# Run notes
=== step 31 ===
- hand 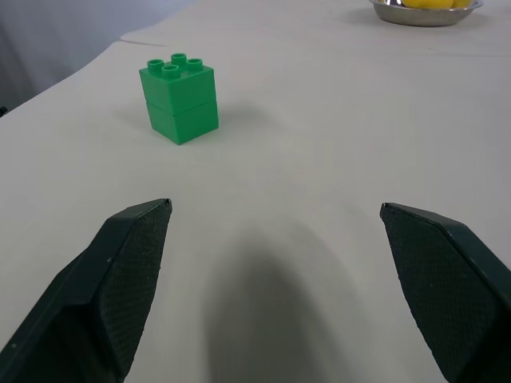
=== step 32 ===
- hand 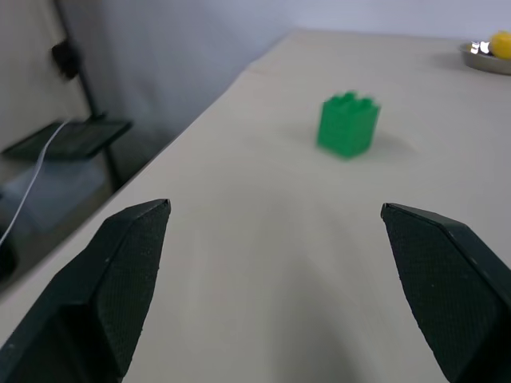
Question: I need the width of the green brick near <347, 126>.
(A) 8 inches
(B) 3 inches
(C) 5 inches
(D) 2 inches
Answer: D

